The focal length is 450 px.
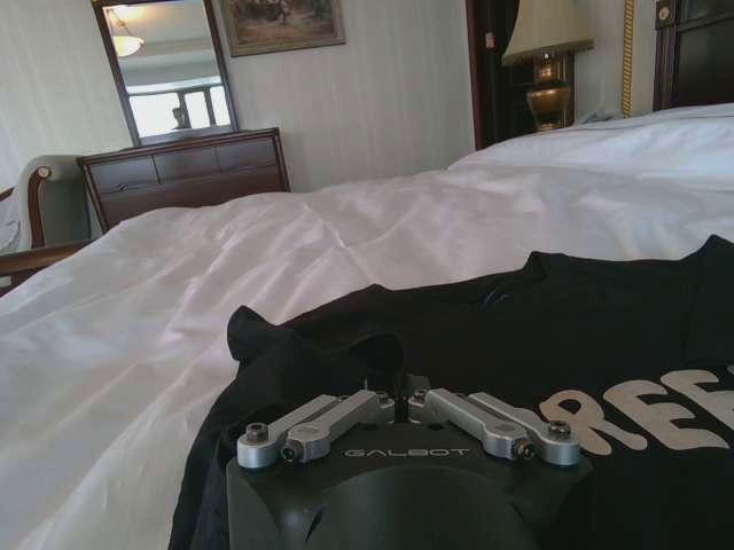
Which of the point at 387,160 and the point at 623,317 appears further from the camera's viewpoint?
the point at 387,160

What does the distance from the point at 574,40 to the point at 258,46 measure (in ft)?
6.611

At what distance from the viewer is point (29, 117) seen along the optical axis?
2831 mm

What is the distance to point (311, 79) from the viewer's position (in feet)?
10.515

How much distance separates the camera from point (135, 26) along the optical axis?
281.2 centimetres

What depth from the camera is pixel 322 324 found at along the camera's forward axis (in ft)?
1.217

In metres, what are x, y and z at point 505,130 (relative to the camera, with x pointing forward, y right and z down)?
(3.478, 1.049, -1.168)

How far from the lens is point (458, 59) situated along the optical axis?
3.424 m

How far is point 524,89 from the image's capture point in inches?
132.40

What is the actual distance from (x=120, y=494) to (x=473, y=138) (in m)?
3.746

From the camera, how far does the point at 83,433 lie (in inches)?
11.00

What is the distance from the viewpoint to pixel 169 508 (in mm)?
209

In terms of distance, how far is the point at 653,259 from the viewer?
43.8cm

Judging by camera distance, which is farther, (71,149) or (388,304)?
(71,149)

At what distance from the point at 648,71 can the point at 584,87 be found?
0.408 m

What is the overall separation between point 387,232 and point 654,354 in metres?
0.436

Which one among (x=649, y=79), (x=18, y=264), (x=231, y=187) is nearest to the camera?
(x=18, y=264)

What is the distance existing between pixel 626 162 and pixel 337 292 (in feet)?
2.673

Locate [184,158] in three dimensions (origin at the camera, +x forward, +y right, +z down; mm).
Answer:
(2689, -1104, -733)

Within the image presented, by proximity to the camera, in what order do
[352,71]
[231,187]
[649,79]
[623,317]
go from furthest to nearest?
[352,71] → [231,187] → [649,79] → [623,317]

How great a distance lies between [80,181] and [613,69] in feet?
9.638

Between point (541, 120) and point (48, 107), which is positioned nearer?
point (541, 120)

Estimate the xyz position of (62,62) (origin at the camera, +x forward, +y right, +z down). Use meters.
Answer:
(2.795, -1.911, -1.366)
